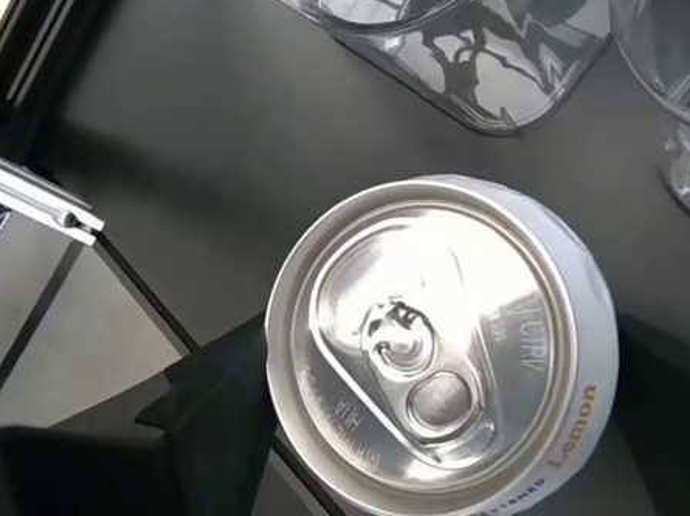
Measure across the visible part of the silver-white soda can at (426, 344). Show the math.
Actual size ≈ 5.9 cm
Edge pixels: (269, 344), (616, 344)
Apparent size = 616 − 269 = 347 px
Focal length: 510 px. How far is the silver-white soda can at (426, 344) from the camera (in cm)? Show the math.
Distance = focal length × actual size ÷ apparent size = 510 × 5.9 ÷ 347 = 8.7 cm
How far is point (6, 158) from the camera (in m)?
0.337
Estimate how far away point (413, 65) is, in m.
0.227
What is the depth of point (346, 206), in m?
0.091
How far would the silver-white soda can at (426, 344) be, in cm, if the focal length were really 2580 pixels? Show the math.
Distance = focal length × actual size ÷ apparent size = 2580 × 5.9 ÷ 347 = 43.9 cm
